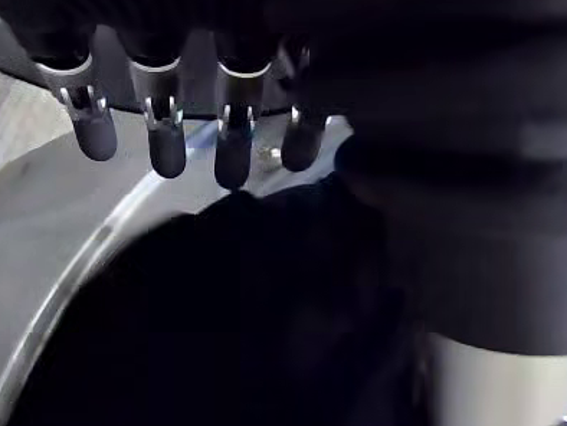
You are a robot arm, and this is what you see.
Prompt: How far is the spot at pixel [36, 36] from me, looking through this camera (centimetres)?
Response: approx. 9.3 centimetres

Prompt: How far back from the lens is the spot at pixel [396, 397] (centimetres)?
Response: approx. 14.8 centimetres

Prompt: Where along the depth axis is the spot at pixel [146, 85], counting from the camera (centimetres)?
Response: approx. 13.9 centimetres

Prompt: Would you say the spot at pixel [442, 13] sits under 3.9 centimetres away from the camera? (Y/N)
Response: N

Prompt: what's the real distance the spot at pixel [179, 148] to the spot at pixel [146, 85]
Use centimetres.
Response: approx. 2.5 centimetres

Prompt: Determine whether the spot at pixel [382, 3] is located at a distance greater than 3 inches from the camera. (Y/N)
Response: N

